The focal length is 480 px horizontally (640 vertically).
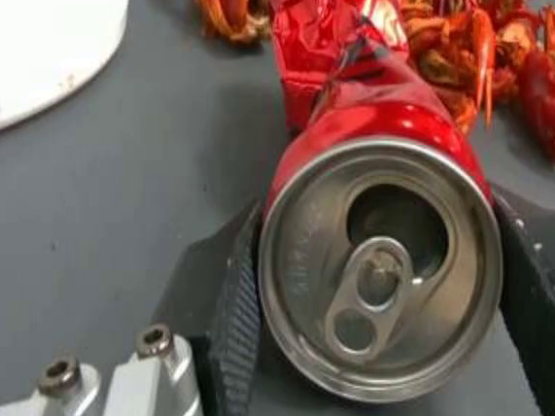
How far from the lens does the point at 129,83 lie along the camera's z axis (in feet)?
0.674

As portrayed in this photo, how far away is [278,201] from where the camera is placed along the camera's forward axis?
0.344ft

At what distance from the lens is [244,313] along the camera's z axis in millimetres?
104

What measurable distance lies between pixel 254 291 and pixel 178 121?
3.70 inches

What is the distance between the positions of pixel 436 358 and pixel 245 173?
8.8 cm

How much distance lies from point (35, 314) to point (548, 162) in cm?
20.5

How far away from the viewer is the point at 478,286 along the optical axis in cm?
10.5

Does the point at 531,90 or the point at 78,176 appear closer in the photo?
the point at 78,176

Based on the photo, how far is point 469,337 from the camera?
0.108m

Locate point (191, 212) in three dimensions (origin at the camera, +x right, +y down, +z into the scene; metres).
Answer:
(-0.027, 0.001, 0.157)

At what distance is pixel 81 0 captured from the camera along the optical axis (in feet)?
0.579

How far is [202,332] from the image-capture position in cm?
8.7

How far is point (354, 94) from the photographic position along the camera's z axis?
0.118 metres

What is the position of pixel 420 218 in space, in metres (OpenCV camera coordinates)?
(0.032, 0.002, 0.104)

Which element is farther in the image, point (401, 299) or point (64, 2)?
point (64, 2)

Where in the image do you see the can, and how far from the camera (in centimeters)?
[378, 262], 10.5 centimeters

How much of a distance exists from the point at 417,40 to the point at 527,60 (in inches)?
2.31
